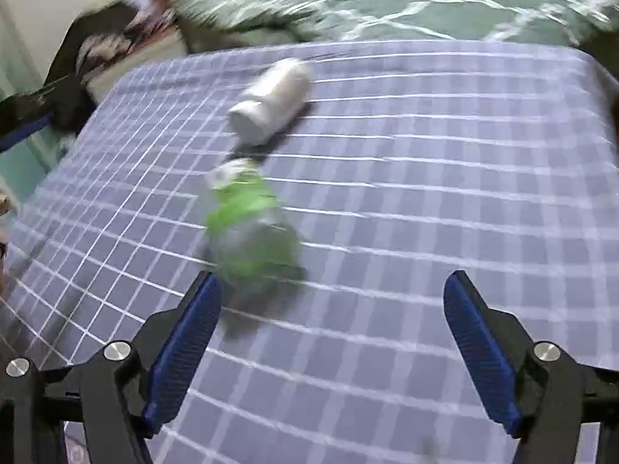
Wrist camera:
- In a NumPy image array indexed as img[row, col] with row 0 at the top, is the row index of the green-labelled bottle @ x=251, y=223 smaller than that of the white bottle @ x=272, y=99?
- No
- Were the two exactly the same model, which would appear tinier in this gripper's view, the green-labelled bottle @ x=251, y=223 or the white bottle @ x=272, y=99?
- The white bottle
